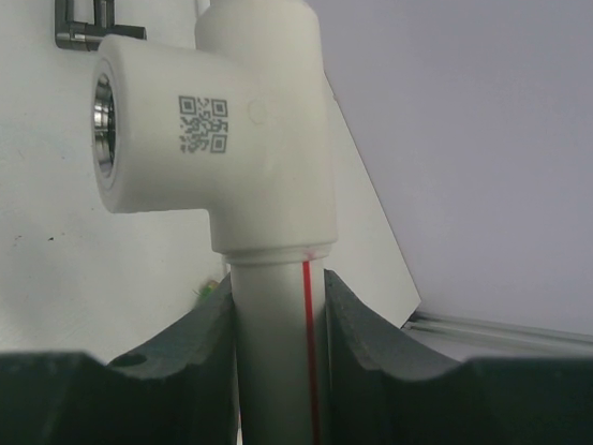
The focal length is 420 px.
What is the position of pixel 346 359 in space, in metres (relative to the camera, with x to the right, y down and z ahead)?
(0.010, 0.027, 0.082)

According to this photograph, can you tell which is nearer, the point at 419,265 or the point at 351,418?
the point at 351,418

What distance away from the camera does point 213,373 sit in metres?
0.070

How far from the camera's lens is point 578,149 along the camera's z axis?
483mm

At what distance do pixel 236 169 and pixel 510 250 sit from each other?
0.612 meters

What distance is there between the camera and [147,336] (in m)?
0.465

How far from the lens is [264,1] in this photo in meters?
0.103

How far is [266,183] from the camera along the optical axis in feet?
0.330

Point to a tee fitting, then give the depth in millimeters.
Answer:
(265, 148), 99 millimeters

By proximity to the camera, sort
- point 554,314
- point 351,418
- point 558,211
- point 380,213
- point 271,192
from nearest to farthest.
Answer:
point 351,418 < point 271,192 < point 558,211 < point 554,314 < point 380,213

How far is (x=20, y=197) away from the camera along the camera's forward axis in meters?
0.395

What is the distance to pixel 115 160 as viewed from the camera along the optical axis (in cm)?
8.9

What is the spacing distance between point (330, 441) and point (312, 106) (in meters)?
0.086

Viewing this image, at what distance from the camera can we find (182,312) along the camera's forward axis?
49.4 cm

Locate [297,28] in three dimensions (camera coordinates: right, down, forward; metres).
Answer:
(0.000, -0.049, 0.105)

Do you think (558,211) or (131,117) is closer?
(131,117)

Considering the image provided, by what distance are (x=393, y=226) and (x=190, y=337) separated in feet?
2.253

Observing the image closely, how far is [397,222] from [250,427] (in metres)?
0.652
